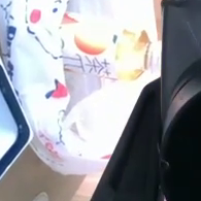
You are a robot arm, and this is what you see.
<question>From the camera, how far is the spot at (x=25, y=27)?
[1] 3 in
[2] 7 in
[3] 14 in
[4] 1 in</question>
<answer>3</answer>
<question>Could you check if the spot at (x=123, y=76) is closer to the camera than 30 in?
[1] Yes
[2] No</question>
<answer>1</answer>
<question>From where this photo was taken, how far away is the spot at (x=56, y=124)?
[1] 15 in
[2] 9 in</question>
<answer>1</answer>
<question>does the spot at (x=48, y=194) sit closer to the lens than the spot at (x=83, y=167) does
[1] Yes
[2] No</question>
<answer>2</answer>
<question>I'd like to know the distance between the spot at (x=98, y=88) and the spot at (x=56, y=124).
[1] 7 in
[2] 12 in</question>
<answer>1</answer>
<question>How much distance separates the camera from the spot at (x=98, y=88)?
[1] 22 in
[2] 14 in</question>
<answer>1</answer>
